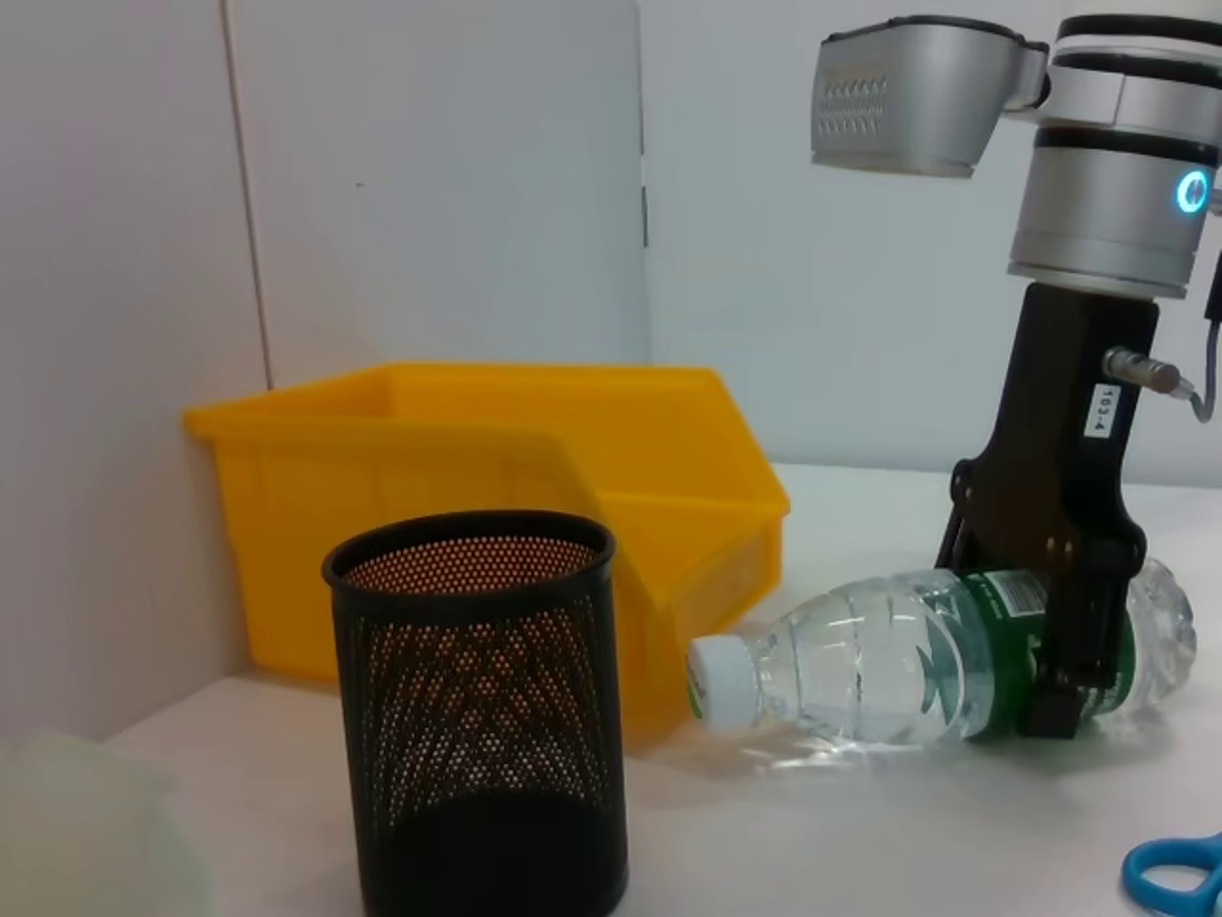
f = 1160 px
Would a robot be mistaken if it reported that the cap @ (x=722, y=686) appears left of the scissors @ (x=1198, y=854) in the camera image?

No

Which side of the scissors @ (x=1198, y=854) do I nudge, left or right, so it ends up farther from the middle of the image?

Left

